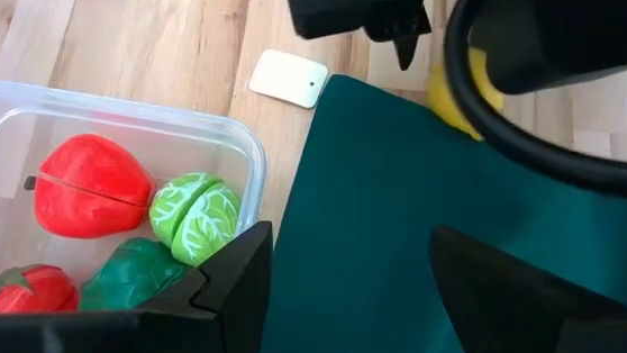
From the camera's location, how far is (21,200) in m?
0.247

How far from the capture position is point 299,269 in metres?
0.223

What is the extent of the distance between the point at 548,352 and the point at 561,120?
230mm

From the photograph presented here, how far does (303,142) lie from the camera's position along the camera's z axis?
0.248 meters

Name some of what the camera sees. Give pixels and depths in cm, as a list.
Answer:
- dark green cloth (373, 197): 23.3 cm
- light green cabbage (196, 216): 19.2 cm
- tupperware (252, 153): 17.5 cm

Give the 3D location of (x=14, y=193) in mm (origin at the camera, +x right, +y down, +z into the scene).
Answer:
(-205, 12, 249)

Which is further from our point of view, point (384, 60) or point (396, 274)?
point (384, 60)

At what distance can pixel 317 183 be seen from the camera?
0.237 metres

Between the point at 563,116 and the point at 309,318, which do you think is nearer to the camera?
the point at 309,318

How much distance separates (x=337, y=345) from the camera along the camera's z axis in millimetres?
210

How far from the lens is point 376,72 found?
25.8 centimetres

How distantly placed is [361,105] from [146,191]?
146 millimetres

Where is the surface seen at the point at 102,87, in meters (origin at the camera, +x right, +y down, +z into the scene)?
(-0.154, -0.065, 0.266)

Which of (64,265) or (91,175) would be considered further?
(64,265)

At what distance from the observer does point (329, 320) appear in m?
0.214

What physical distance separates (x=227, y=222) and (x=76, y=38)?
20.5cm

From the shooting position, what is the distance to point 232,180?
0.799ft

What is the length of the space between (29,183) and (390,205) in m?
0.243
